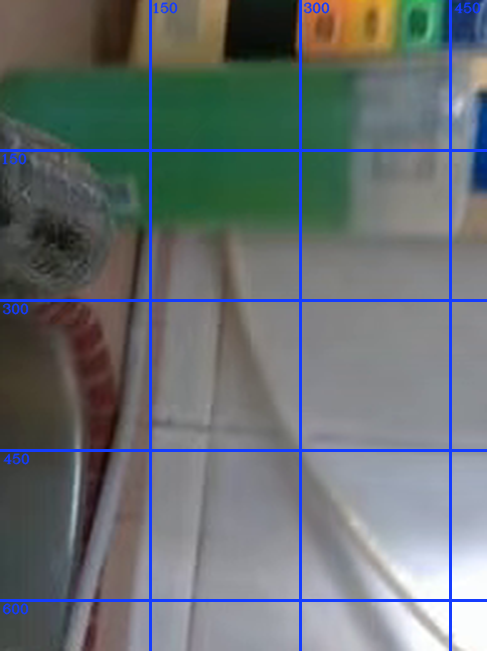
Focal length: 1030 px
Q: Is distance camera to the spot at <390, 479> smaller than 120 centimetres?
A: Yes.
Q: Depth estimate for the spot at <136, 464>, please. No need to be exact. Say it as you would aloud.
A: Sixty centimetres.
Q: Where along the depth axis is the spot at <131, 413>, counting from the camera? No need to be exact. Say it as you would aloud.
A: Fifty-five centimetres.
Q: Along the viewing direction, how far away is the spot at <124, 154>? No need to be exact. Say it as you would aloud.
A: Thirty-seven centimetres.
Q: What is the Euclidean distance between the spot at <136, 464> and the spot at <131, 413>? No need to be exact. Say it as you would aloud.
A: Six centimetres.
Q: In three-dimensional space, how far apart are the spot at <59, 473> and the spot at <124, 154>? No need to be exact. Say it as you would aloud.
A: Twenty-two centimetres.
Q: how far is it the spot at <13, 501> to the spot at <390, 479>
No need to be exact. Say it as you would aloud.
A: Twenty-two centimetres.
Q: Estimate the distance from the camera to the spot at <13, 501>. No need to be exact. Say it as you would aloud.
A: Fifty-three centimetres.
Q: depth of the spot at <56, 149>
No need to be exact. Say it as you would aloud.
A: Nine centimetres.
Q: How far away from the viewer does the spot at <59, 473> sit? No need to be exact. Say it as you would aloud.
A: Fifty-three centimetres.
